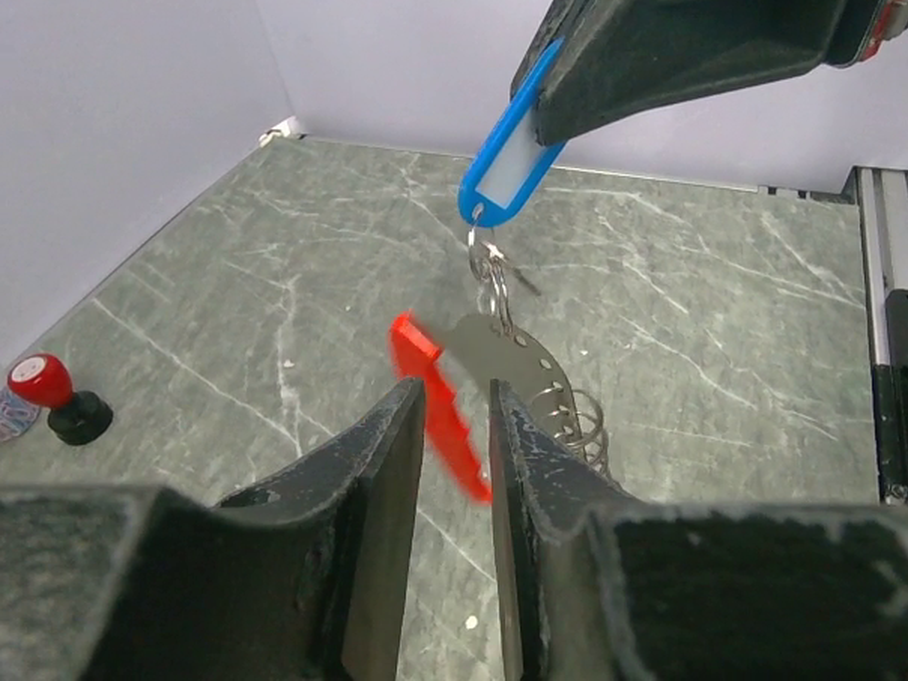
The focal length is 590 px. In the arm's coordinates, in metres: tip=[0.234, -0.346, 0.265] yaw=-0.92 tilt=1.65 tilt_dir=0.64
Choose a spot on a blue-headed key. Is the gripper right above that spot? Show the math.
Blue-headed key: pixel (508, 169)
Where the gripper would land: (531, 674)
Gap right in the image: about 0.010 m (measured parallel to the ground, though from here the point appears left of the landing spot)
Gap up in the image: about 0.029 m
Image right, in the arm's axes = (cos(yaw), sin(yaw)) = (cos(-0.92), sin(-0.92)) = (0.606, -0.796)
Image up, in the arm's axes = (-sin(yaw), cos(yaw)) = (0.796, 0.606)
Move = gap right * image right + gap up * image up = 0.010 * (0.606, -0.796) + 0.029 * (0.796, 0.606) = (0.029, 0.010) m
Goal = tip + move = (0.234, -0.346) + (0.029, 0.010) = (0.263, -0.336) m
Length of the move = sqrt(0.029^2 + 0.010^2) = 0.031 m
Lined up (within 0.02 m)? 0.031 >= 0.02, so no
